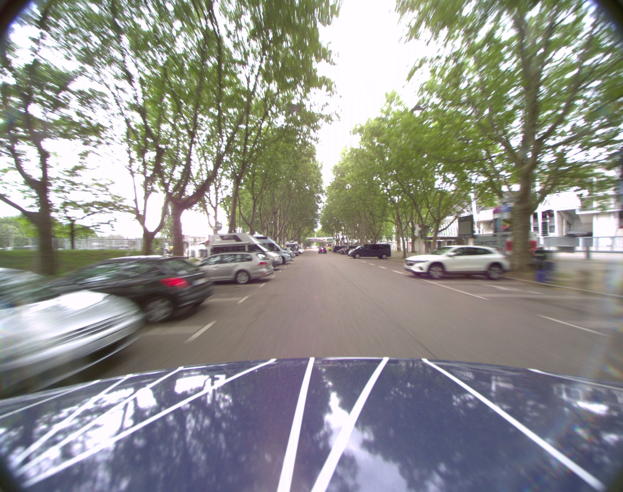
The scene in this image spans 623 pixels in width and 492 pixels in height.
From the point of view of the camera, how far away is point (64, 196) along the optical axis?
2544 cm

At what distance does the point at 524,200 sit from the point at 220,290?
15.6 metres

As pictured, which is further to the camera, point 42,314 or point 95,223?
point 95,223

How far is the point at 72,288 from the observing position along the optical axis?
15.7 feet

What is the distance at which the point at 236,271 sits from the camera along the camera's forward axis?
9451mm

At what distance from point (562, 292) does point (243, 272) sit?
12183 mm

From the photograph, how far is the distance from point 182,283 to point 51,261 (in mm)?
12959

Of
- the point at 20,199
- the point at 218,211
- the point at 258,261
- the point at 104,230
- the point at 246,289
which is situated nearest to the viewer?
the point at 246,289

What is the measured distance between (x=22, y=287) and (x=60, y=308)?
83cm

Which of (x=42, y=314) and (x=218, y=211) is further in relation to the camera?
(x=218, y=211)

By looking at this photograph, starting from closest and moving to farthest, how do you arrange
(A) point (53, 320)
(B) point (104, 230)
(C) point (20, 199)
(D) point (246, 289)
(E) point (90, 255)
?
1. (A) point (53, 320)
2. (D) point (246, 289)
3. (E) point (90, 255)
4. (C) point (20, 199)
5. (B) point (104, 230)

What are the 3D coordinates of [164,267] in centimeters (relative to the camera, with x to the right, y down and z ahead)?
(-344, 45, 508)

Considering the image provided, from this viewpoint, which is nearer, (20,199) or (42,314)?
(42,314)

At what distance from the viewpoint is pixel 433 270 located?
9840 mm

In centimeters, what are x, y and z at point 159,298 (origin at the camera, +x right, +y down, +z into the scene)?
(-322, 104, 459)

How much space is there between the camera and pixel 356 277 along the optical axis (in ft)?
37.2

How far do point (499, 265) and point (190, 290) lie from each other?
12.4m

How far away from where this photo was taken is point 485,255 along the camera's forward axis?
10076 mm

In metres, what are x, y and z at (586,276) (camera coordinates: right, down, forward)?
(11.18, 1.14, 8.92)

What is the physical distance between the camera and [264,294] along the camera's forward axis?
7.92 meters

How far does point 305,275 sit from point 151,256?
1504cm

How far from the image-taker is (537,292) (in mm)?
7974

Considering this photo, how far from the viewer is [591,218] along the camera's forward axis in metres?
63.8
